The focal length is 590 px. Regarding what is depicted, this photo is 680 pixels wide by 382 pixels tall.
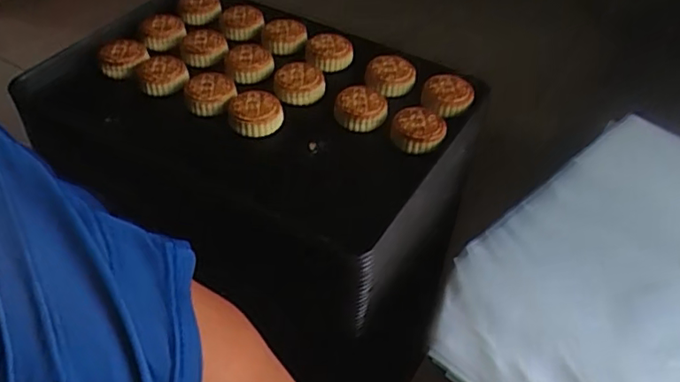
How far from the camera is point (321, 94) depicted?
35.08 inches

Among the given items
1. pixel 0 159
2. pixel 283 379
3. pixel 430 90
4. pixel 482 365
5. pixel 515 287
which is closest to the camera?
pixel 0 159

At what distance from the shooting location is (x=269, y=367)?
0.975 feet

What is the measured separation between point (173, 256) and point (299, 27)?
2.678 ft

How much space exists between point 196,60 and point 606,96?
71.7 centimetres

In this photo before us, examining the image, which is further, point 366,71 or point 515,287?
point 366,71

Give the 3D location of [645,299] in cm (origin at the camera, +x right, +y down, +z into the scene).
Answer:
(36.2, 12.9, 70.1)

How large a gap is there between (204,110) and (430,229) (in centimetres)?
36.5

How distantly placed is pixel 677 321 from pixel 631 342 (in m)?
0.067

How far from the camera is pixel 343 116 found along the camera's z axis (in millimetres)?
836

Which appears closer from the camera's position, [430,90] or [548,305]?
[548,305]

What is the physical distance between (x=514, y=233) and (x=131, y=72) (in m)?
0.629

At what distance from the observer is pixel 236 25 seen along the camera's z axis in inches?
39.35

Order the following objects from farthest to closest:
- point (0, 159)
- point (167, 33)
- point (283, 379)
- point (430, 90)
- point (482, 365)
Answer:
point (167, 33) > point (430, 90) > point (482, 365) > point (283, 379) > point (0, 159)

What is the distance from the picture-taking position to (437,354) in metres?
0.657

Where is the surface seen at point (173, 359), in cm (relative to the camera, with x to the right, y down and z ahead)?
(-7.0, 7.1, 24.7)

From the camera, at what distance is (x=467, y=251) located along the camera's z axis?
75.5cm

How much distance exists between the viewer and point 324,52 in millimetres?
922

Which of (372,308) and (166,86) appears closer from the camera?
(372,308)

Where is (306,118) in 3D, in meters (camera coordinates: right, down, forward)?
(-0.049, -0.107, 0.866)

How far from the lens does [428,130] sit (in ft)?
2.636

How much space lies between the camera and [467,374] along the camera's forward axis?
638 mm

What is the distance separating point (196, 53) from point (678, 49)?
798mm
